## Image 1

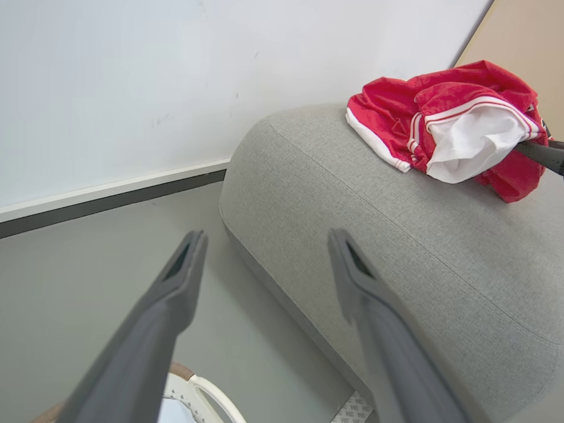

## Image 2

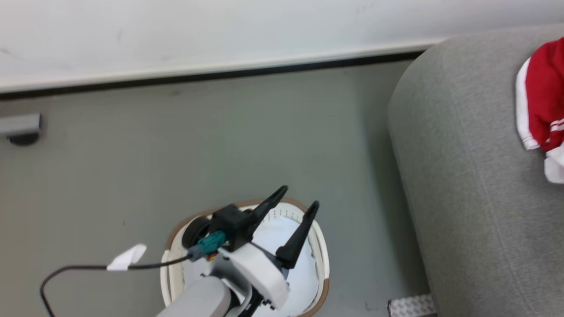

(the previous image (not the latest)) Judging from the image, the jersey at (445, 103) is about 27 cm long.
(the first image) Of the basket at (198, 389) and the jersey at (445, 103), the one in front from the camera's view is the basket.
